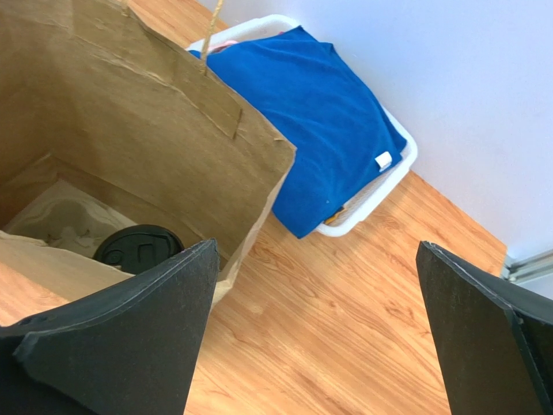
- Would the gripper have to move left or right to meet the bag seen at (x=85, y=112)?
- left
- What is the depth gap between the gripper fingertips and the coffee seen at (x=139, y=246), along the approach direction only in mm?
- 165mm more.
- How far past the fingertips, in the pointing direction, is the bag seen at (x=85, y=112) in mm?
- 229mm ahead.
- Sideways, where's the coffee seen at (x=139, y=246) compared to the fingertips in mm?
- From here, 218mm to the left.
